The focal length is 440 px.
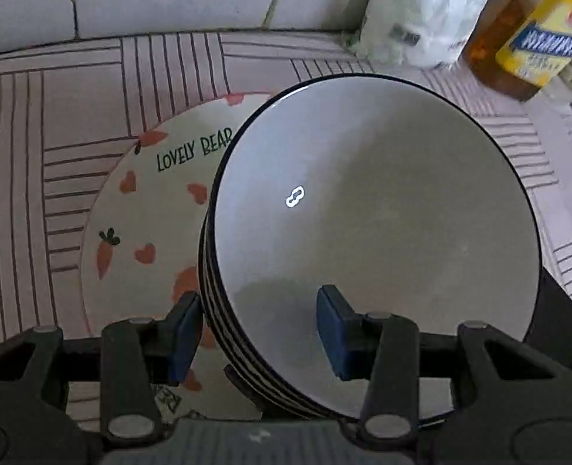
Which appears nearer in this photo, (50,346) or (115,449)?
(115,449)

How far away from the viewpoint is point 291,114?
16.4 cm

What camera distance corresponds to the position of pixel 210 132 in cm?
22.9

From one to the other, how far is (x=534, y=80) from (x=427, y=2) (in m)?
0.167

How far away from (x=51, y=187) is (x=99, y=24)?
123 millimetres

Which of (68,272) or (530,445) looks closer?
(530,445)

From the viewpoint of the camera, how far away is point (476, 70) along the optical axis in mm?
383

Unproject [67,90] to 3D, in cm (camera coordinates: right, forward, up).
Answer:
(-15.2, 26.8, 9.8)

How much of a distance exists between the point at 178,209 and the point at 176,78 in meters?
0.131

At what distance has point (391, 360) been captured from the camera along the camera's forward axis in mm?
84

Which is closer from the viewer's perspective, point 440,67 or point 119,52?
point 119,52

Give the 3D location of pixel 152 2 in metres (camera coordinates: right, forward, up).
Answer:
(-0.091, 0.264, 0.159)

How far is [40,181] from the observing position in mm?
244

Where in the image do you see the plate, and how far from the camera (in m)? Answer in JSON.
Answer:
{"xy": [146, 217], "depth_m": 0.206}

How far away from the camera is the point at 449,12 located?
0.938ft

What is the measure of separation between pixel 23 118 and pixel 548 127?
1.616 feet

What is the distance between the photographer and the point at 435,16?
0.286 m

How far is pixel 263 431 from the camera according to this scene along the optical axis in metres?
0.063
